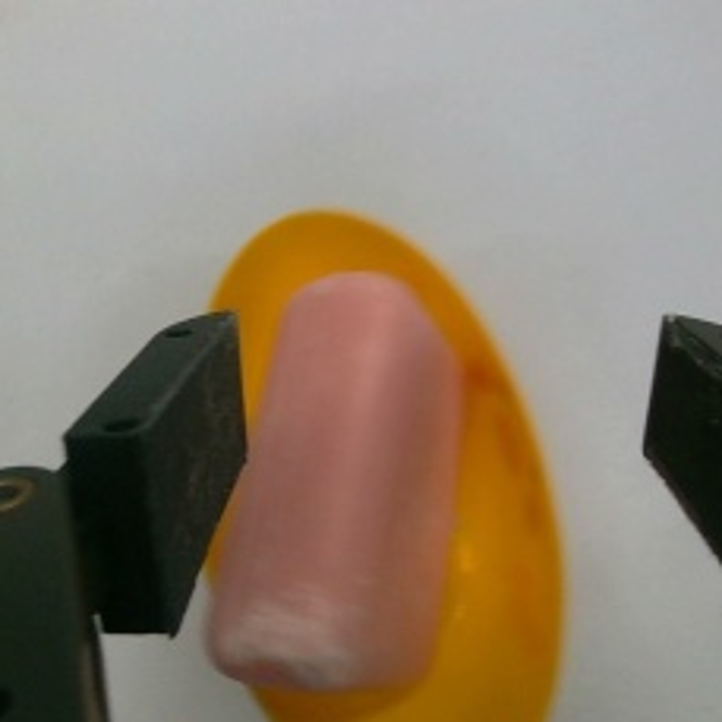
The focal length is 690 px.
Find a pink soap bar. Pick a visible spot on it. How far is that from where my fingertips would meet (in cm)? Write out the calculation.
Where the fingertips would meet: pixel (464, 390), depth ≈ 11.2 cm
Pink soap bar: pixel (332, 575), depth ≈ 12.5 cm
Forward = object depth - fingertip depth = 12.5 - 11.2 = 1.3 cm
Right of the fingertips ≈ -2.3 cm
Down from the fingertips ≈ 3.4 cm
Straight-line distance = √(forward² + right² + down²) = √(1.3² + (-2.3)² + 3.4²) = 4.3 cm
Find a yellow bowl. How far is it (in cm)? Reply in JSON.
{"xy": [471, 710], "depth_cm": 14.4}
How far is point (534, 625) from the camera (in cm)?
14.3
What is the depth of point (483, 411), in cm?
16.5
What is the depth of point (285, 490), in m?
0.12
